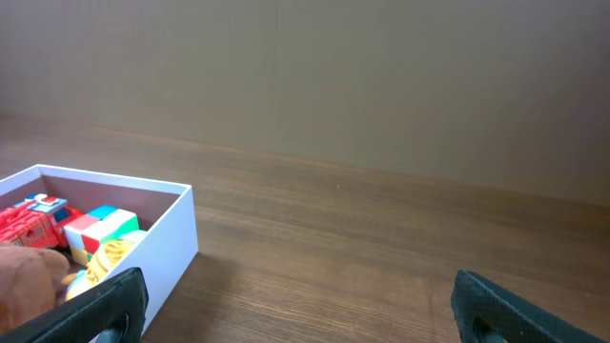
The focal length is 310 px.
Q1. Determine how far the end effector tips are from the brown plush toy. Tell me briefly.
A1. Estimated at 0.254 m.

